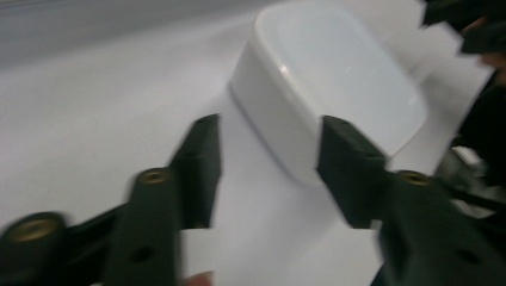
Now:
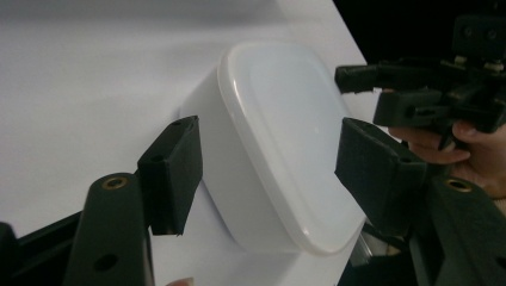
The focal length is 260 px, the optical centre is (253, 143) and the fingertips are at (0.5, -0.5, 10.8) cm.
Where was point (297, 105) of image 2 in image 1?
[329, 49]
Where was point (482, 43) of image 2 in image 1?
out of view
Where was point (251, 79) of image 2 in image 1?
[280, 37]
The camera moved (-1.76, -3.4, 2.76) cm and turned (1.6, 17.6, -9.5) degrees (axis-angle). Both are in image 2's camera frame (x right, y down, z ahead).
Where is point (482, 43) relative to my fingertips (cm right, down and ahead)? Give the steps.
Match in image 1: out of view, so can't triangulate
Depth ≈ 20.6 cm
Right of the camera ≈ 18.4 cm
Down from the camera ≈ -8.0 cm
Offset = (right, down, depth) - fingertips = (18.4, -8.0, 20.6) - (0.5, -0.5, 10.8) = (17.9, -7.5, 9.8) cm
Would closing now pinch that exact spot? no
